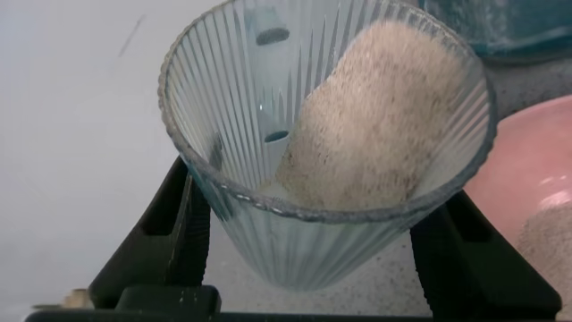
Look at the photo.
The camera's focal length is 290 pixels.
**What's the depth to pixel x=79, y=225, in centimetres?**
The depth is 63.2 centimetres.

**What's the depth to pixel x=549, y=49, in centimetres?**
The depth is 21.7 centimetres.

**What's the depth to pixel x=500, y=147, in centimetres?**
The depth is 17.8 centimetres.

**What's the depth to pixel x=263, y=292, in centimetres?**
The depth is 37.9 centimetres.

